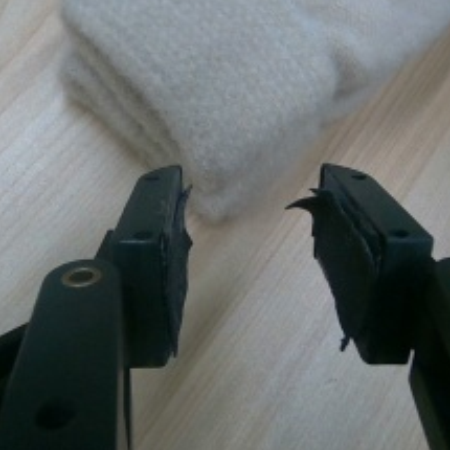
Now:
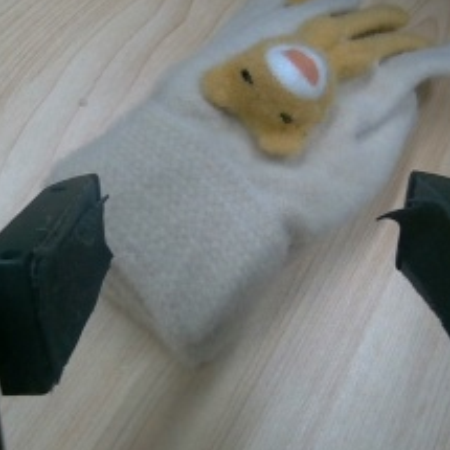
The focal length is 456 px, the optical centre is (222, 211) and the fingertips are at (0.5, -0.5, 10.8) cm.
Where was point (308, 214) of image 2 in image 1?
[361, 47]
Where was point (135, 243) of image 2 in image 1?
[161, 63]
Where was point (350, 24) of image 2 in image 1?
out of view
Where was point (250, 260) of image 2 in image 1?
[292, 93]
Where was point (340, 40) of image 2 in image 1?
out of view
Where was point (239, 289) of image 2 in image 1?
[278, 123]
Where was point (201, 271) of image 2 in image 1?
[237, 98]
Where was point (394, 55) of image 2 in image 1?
out of view
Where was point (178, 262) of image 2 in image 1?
[211, 87]
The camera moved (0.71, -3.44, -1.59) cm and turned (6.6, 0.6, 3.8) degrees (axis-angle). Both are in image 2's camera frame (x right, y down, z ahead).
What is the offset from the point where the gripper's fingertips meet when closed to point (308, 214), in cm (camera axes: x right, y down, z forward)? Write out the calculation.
In image 1: (361, 47)
Lens distortion: small
Without the rotation = (361, 47) rotated by (-6.6, -0.6, -3.8) degrees = (342, 96)
Shift in y = 96 − 214 = -118 px
Pixels from centre = 96 − 211 = -115 px
Depth = (focal length × move down − pixels from centre × move ahead) ÷ shift = (456 × (-3.44) − (-115) × (-1.59)) ÷ (-118) = (-1568.64 − 182.85) ÷ (-118) = -1751.49 ÷ (-118) = 14.8 cm
Right of the camera = (x − centre x) × depth ÷ focal length = (308 − 222) × 14.8 ÷ 456 = 2.8 cm
Down from the camera = (y − centre y) × depth ÷ focal length = (214 − 211) × 14.8 ÷ 456 = 0.1 cm
Offset = (right, down, depth) − fingertips = (2.8, 0.1, 14.8) − (0.5, -0.5, 10.8) = (2.3, 0.6, 4.0) cm
Would the fingertips close on that exact spot? no
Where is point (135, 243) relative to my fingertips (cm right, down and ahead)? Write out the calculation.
In image 1: (161, 63)
Lens distortion: small
Without the rotation = (161, 63) rotated by (-6.6, -0.6, -3.8) degrees = (150, 123)
Shift in y = 123 − 243 = -120 px
Pixels from centre = 123 − 211 = -88 px
Depth = (focal length × move down − pixels from centre × move ahead) ÷ shift = (456 × (-3.44) − (-88) × (-1.59)) ÷ (-120) = (-1568.64 − 139.92) ÷ (-120) = -1708.56 ÷ (-120) = 14.2 cm
Right of the camera = (x − centre x) × depth ÷ focal length = (135 − 222) × 14.2 ÷ 456 = -2.7 cm
Down from the camera = (y − centre y) × depth ÷ focal length = (243 − 211) × 14.2 ÷ 456 = 1.0 cm
Offset = (right, down, depth) − fingertips = (-2.7, 1.0, 14.2) − (0.5, -0.5, 10.8) = (-3.2, 1.5, 3.4) cm
Would the fingertips close on that exact spot? no
